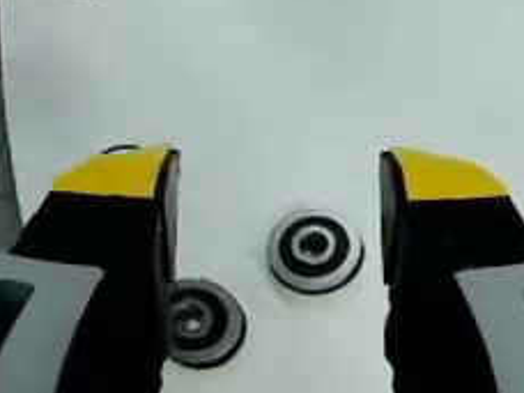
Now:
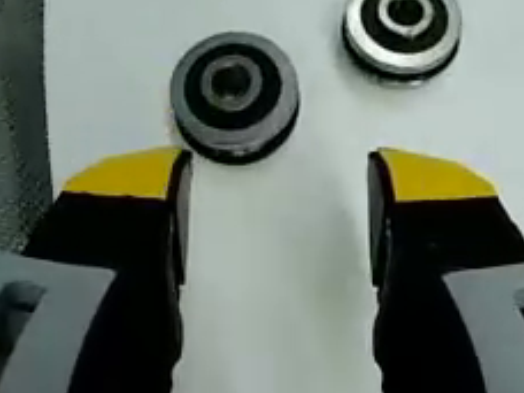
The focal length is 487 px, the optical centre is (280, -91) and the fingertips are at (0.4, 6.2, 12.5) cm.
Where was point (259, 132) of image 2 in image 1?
[217, 348]
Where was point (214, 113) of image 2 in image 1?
[181, 340]
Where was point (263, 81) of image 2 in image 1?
[213, 315]
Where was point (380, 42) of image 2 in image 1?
[299, 273]
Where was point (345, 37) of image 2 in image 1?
[274, 269]
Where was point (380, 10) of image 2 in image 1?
[293, 249]
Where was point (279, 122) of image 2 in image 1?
[231, 340]
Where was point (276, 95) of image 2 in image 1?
[225, 323]
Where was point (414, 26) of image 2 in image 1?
[324, 254]
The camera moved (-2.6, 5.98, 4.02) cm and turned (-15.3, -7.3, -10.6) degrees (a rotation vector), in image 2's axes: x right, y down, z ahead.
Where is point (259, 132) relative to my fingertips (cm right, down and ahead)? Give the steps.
In image 1: (217, 348)
Lens distortion: too large to triangulate
Estimated depth ≈ 13.5 cm
Right of the camera ≈ -0.6 cm
Down from the camera ≈ 6.7 cm
From the fingertips = (right, down, depth) - fingertips = (-0.6, 6.7, 13.5) - (0.4, 6.2, 12.5) = (-1.0, 0.5, 1.0) cm
Between the fingers? maybe
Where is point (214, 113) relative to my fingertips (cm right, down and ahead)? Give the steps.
In image 1: (181, 340)
Lens distortion: too large to triangulate
Estimated depth ≈ 13.9 cm
Right of the camera ≈ -2.0 cm
Down from the camera ≈ 6.3 cm
From the fingertips = (right, down, depth) - fingertips = (-2.0, 6.3, 13.9) - (0.4, 6.2, 12.5) = (-2.4, 0.1, 1.4) cm
Between the fingers? maybe
